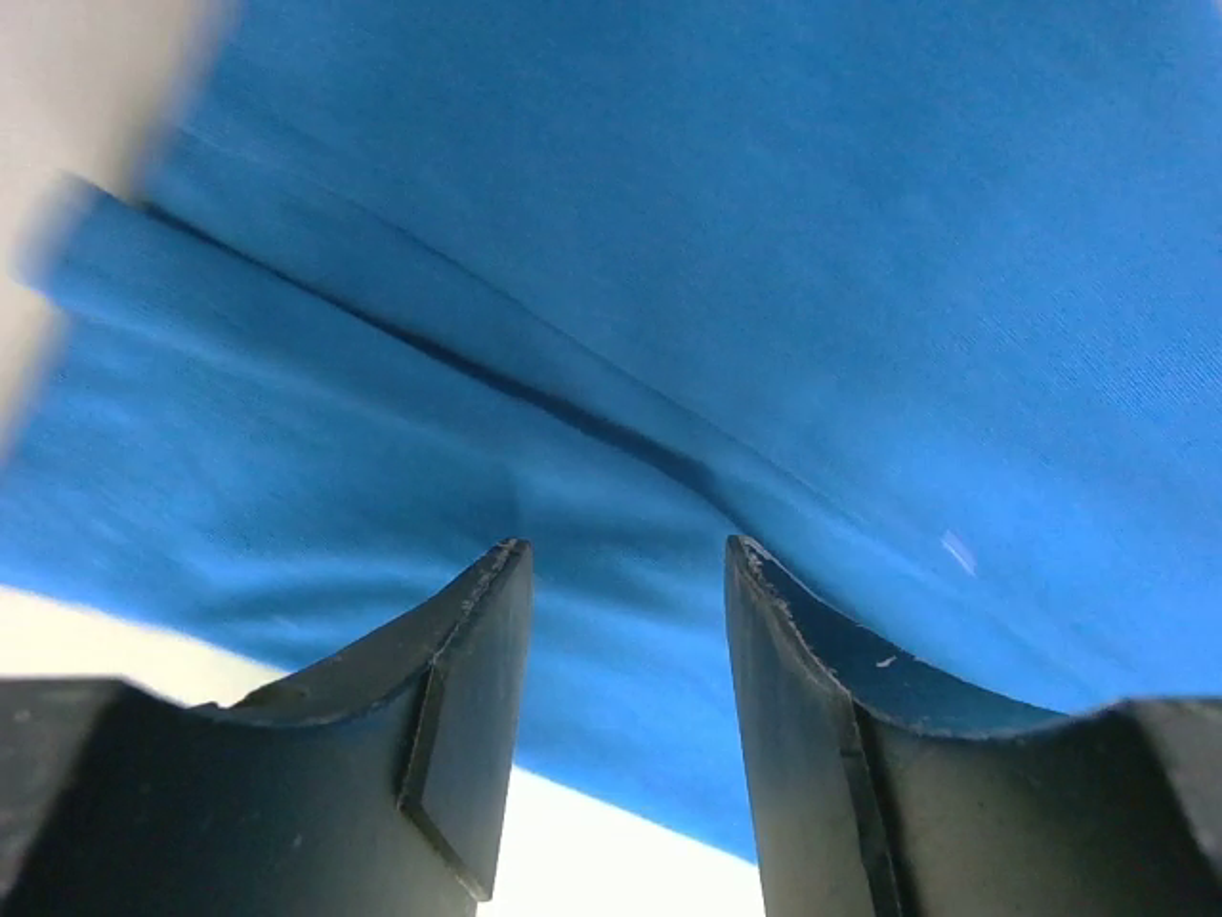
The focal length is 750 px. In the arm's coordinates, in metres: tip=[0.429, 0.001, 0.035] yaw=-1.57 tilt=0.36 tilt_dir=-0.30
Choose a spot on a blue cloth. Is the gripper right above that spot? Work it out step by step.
Blue cloth: pixel (617, 285)
Going straight down, the gripper lands at: (619, 517)
Gap right in the picture ≈ 0.001 m
Gap up in the picture ≈ 0.051 m
Picture right, in the arm's axes = (cos(yaw), sin(yaw)) = (cos(-1.57), sin(-1.57)) = (0.001, -1.000)
Picture up, in the arm's axes = (-sin(yaw), cos(yaw)) = (1.000, 0.001)
Move = gap right × picture right + gap up × picture up = 0.001 × (0.001, -1.000) + 0.051 × (1.000, 0.001) = (0.051, -0.001) m
Goal = tip + move = (0.429, 0.001) + (0.051, -0.001) = (0.480, 0.000) m
Length of the move = √(0.051² + (-0.001)²) = 0.051 m
Lined up (within 0.02 m)? 0.051 ≥ 0.02, so no
